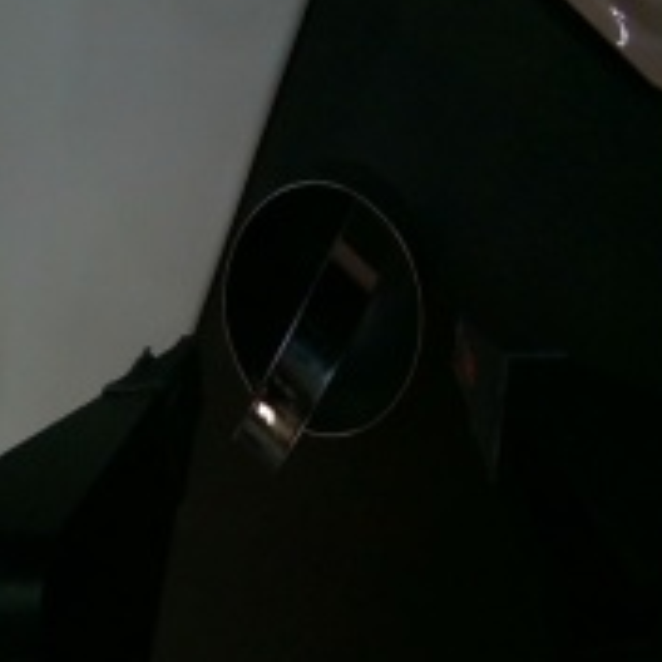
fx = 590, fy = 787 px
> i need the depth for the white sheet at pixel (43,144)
approx. 0.231 metres
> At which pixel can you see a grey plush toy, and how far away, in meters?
The camera can't see the grey plush toy from here.
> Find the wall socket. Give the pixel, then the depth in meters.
There isn't a wall socket in this view.
